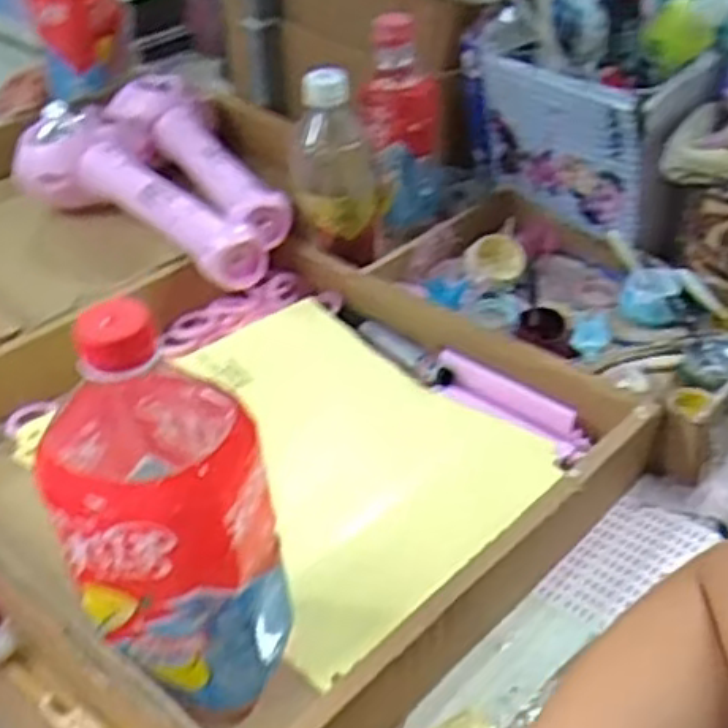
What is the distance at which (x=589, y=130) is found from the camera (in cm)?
74.8

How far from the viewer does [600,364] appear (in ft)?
2.301

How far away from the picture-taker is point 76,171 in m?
0.866

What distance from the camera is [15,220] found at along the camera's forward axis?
874 mm

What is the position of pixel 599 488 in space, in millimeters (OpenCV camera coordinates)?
(139, 73, 566)

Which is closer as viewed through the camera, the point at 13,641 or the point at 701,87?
the point at 13,641

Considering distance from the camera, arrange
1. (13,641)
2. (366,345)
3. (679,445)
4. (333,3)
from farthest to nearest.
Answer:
(333,3), (366,345), (679,445), (13,641)

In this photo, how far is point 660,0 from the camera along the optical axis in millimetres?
775

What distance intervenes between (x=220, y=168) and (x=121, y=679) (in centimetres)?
49.0

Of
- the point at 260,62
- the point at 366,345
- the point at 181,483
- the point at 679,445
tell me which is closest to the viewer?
the point at 181,483

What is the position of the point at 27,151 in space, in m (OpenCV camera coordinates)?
(-0.305, -0.193, 0.881)

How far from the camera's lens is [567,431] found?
0.633 metres

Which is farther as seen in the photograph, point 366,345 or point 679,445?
point 366,345

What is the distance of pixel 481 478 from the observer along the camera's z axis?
0.630 m

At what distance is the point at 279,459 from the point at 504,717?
0.227m

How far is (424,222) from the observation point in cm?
84.2

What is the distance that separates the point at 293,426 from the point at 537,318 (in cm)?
20.3

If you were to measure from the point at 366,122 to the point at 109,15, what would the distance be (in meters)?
0.502

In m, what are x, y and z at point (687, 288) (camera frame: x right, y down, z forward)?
(0.258, -0.060, 0.759)

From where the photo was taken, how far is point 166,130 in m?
0.909

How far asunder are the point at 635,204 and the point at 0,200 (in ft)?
1.860

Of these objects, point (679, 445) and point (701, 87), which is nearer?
point (679, 445)

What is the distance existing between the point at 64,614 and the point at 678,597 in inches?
11.55
